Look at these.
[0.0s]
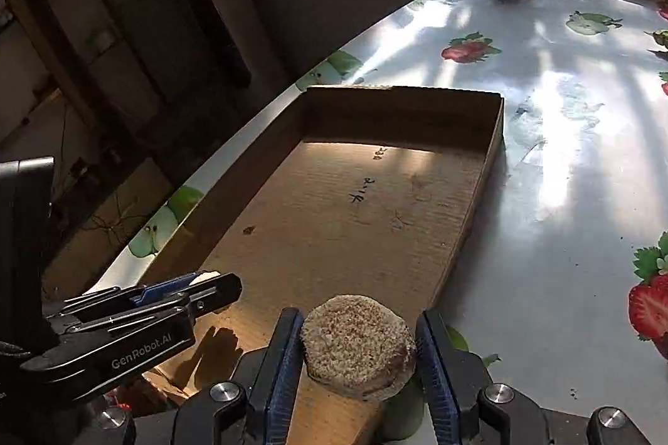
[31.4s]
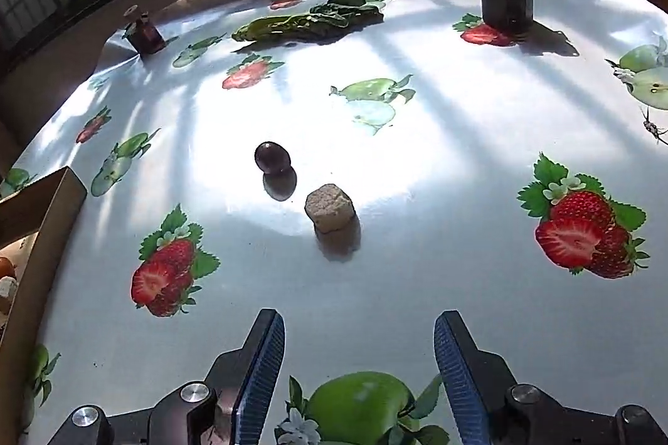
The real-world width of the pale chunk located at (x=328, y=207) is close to 2.5 cm.
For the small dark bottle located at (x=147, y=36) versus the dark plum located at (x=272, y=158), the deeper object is the small dark bottle.
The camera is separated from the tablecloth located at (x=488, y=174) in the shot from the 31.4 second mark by 22.9 cm.
